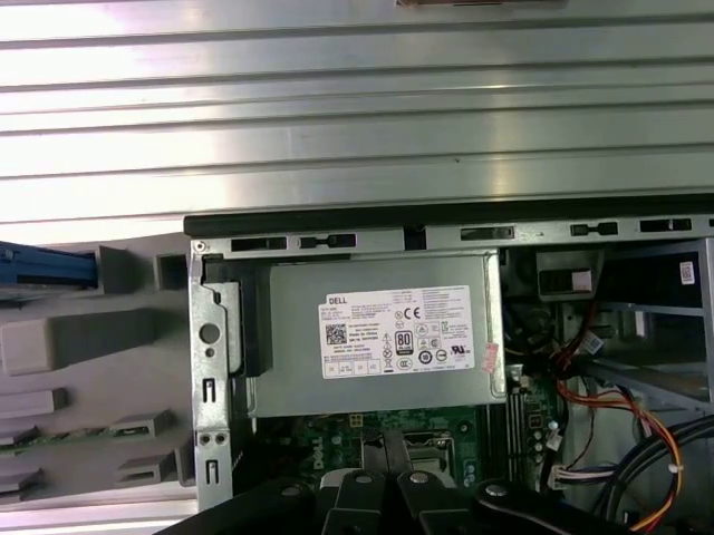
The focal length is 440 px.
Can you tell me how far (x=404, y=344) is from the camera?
0.223 m

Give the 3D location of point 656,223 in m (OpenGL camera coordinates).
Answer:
(0.150, 0.025, -0.219)

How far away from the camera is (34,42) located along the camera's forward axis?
1.265 feet

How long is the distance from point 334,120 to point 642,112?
278 mm

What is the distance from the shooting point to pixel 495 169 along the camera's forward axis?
389 millimetres

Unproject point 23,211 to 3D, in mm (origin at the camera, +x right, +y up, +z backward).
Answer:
(-290, 54, -379)

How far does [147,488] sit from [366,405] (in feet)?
0.860

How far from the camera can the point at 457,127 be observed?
391 mm

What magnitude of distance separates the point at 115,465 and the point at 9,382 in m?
0.112

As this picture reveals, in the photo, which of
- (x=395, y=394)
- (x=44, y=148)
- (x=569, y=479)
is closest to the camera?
(x=395, y=394)

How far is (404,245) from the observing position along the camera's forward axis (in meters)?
0.216

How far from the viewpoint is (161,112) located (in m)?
0.386

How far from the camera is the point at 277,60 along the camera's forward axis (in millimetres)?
390

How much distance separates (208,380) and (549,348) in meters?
0.273

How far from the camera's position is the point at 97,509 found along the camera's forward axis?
37.0 centimetres

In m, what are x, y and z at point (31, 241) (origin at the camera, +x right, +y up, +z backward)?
(-0.283, 0.028, -0.378)

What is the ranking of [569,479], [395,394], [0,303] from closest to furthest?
[395,394]
[569,479]
[0,303]

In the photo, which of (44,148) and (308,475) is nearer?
(308,475)

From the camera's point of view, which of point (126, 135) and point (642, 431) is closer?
point (642, 431)

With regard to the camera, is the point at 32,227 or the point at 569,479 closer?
the point at 569,479

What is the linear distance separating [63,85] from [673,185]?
1.804 ft

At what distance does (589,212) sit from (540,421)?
0.684 ft

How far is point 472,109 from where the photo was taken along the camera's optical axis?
0.391m
